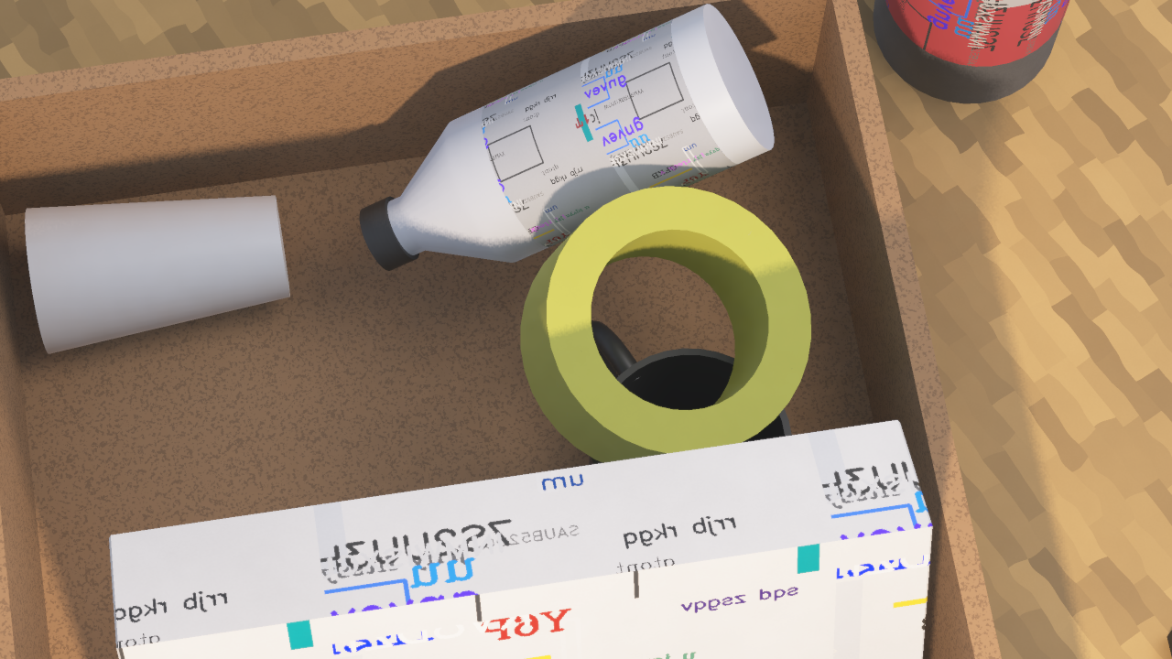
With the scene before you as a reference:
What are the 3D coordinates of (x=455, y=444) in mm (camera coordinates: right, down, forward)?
(-59, 52, 1360)

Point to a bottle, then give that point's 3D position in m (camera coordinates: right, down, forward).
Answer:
[580,145], at (-0.002, -0.077, 1.259)

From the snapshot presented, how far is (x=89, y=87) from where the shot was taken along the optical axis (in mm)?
1292

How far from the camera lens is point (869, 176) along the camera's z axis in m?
1.287

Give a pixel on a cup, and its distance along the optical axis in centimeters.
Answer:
(150, 264), 132.6 centimeters

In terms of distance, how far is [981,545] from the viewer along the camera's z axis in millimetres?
1351

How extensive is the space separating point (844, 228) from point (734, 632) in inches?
11.17

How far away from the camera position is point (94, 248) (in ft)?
4.342

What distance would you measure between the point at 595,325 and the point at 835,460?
203 mm

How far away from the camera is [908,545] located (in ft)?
3.683

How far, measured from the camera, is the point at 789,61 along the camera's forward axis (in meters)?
1.381

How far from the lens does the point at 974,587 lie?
3.998 feet

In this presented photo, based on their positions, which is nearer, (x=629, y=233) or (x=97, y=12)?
(x=629, y=233)

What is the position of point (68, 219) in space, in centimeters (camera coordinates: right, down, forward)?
(-22.9, -4.9, 133.2)

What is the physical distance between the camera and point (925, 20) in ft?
4.501

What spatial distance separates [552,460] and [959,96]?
0.866 ft

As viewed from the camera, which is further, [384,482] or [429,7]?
[429,7]

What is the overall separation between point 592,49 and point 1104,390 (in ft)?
0.927

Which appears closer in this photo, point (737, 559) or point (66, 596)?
point (737, 559)
